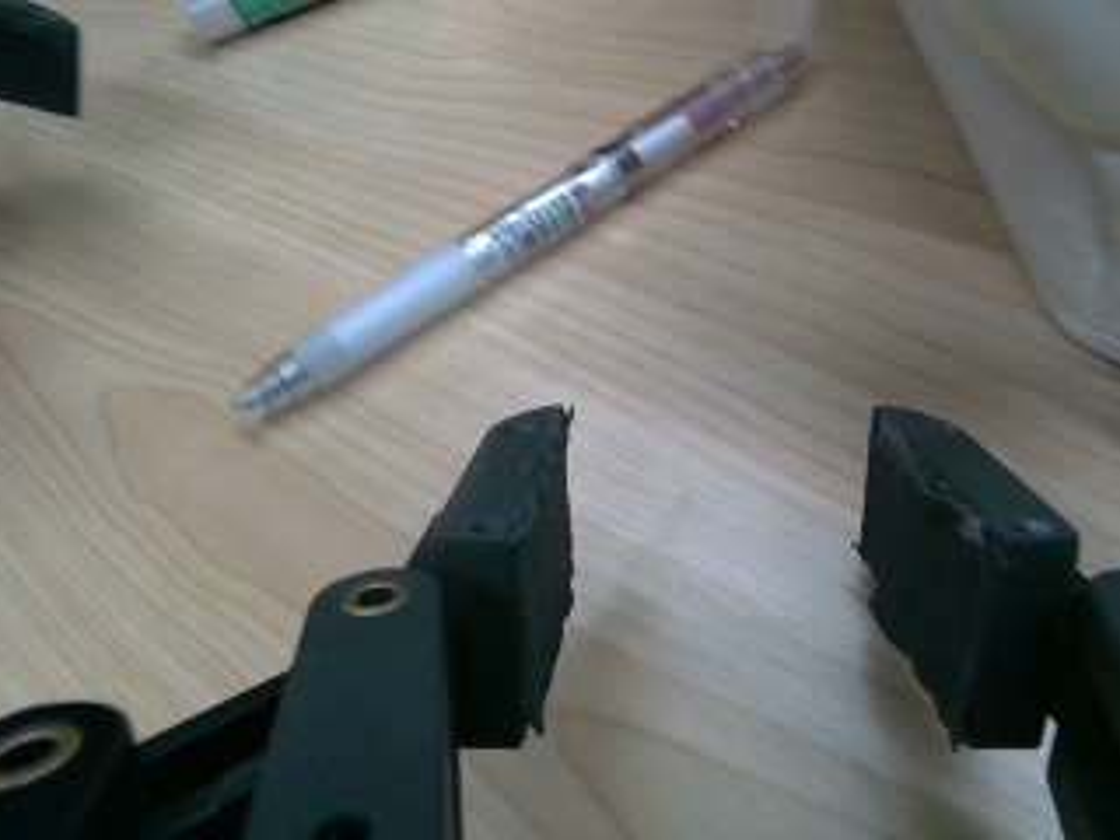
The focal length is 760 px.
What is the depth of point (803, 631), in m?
0.11
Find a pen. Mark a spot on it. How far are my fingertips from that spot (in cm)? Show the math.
Where the fingertips would meet: pixel (715, 477), depth ≈ 11.2 cm
Pen: pixel (537, 222), depth ≈ 16.1 cm
Forward = object depth − fingertip depth = 16.1 − 11.2 = 4.9 cm
Right of the fingertips ≈ -3.4 cm
Down from the fingertips ≈ -5.0 cm
Total distance = √(forward² + right² + down²) = √(4.9² + (-3.4)² + (-5.0)²) = 7.8 cm
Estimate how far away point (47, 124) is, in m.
0.24
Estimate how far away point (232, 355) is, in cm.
16.4
